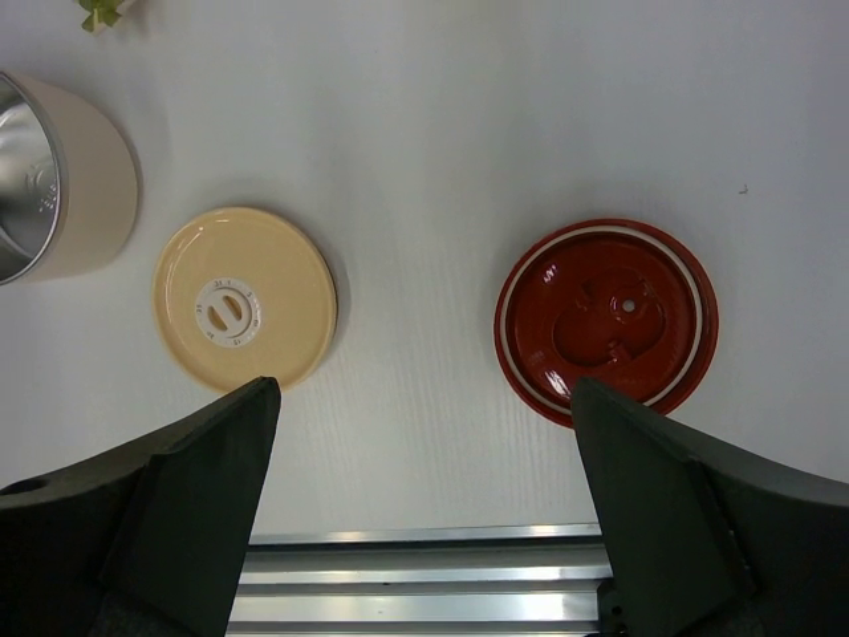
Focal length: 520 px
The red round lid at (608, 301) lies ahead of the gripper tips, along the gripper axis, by 0.112 meters.
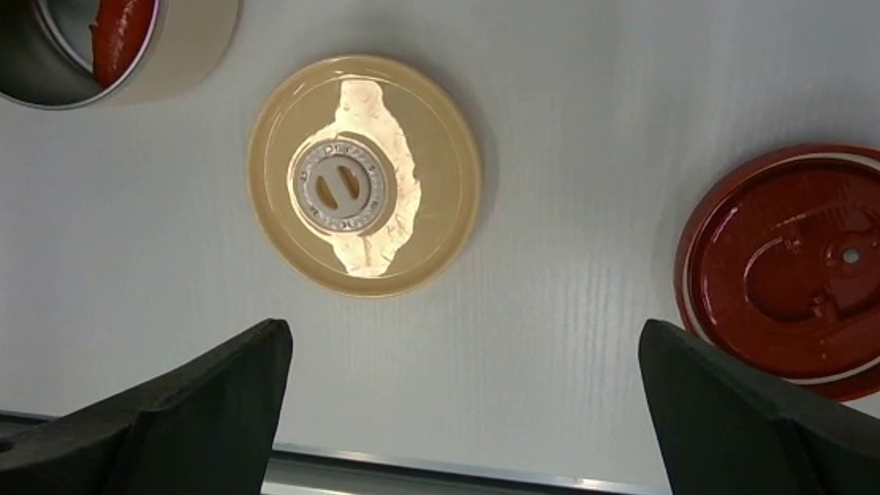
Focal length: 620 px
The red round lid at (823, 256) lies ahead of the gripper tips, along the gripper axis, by 0.092 meters.
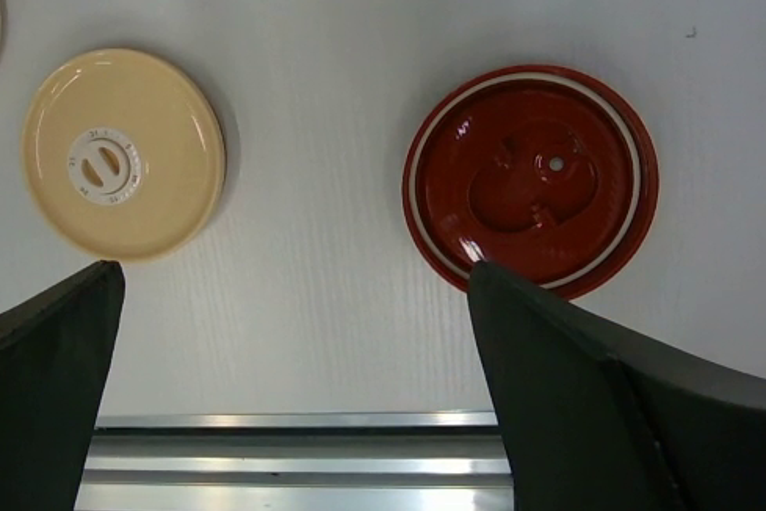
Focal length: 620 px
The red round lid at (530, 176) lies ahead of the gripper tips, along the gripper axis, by 0.119 meters.
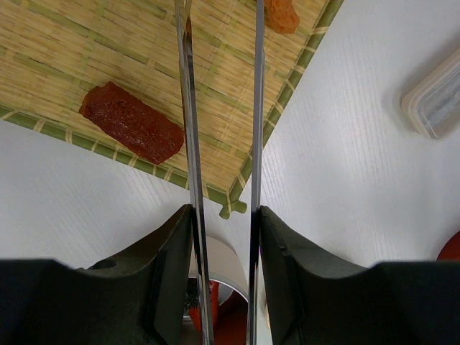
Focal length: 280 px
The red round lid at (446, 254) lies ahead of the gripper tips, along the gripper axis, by 0.053 meters.
